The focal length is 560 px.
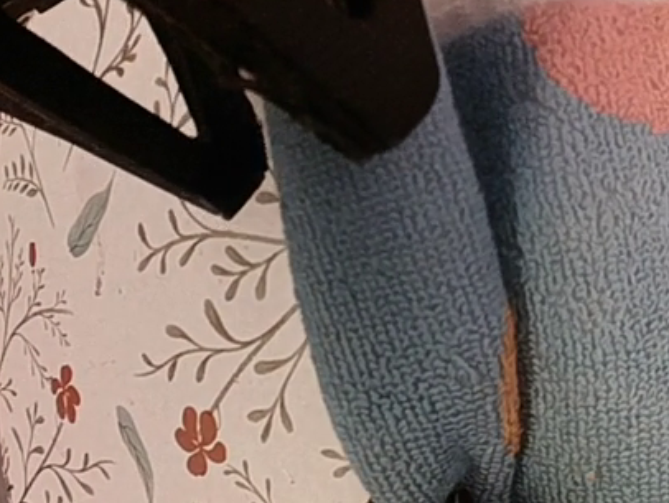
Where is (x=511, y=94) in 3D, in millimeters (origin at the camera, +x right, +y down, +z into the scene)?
(30, -27, 91)

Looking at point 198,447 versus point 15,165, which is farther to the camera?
point 15,165

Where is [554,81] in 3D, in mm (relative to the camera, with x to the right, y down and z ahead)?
(37, -29, 87)

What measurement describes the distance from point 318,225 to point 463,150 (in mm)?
26

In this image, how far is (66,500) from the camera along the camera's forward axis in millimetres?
172

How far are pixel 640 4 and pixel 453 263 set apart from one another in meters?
0.057

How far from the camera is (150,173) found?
0.320ft

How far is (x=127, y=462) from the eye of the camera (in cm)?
15.2

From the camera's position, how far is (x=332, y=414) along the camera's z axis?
0.085 m

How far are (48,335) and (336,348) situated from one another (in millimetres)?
132

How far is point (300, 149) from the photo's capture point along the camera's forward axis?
85mm

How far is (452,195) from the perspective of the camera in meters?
0.084

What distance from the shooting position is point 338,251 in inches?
3.32

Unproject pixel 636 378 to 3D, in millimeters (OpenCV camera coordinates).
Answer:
(47, 21, 78)

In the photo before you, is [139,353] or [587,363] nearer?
[587,363]

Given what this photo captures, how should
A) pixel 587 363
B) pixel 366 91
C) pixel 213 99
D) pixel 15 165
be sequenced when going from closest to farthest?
pixel 366 91 → pixel 587 363 → pixel 213 99 → pixel 15 165

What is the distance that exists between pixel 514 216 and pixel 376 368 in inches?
1.34

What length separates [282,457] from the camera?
4.83 inches

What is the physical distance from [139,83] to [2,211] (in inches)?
3.55

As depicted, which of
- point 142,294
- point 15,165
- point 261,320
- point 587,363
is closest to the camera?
point 587,363

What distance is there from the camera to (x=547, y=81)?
0.088 m

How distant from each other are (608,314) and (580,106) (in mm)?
35

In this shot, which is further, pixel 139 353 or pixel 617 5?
pixel 139 353
